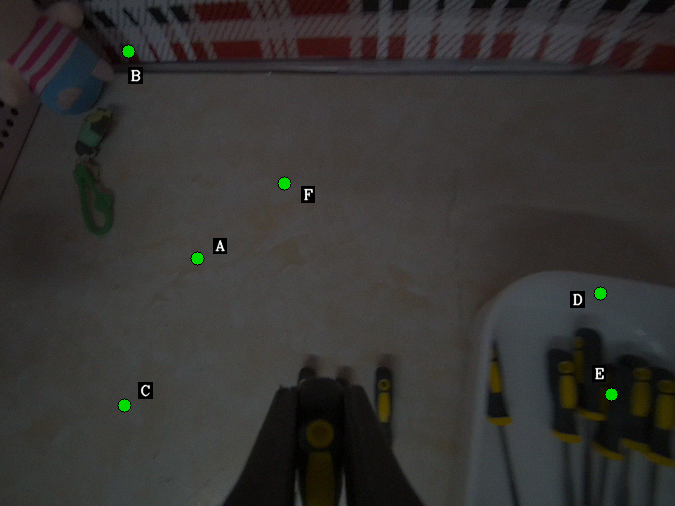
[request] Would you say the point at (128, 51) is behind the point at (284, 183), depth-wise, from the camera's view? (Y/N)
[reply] Y.
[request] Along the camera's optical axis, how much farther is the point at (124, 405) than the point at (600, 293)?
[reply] The point at (124, 405) is farther by 6.7 cm.
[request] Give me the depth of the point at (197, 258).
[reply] Around 30.3 cm.
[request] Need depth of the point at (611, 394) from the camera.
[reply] The depth is 23.0 cm.
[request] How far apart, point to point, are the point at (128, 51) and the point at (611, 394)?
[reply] I get 64.3 cm.
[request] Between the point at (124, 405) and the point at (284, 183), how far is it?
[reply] The distance is about 27.5 cm.
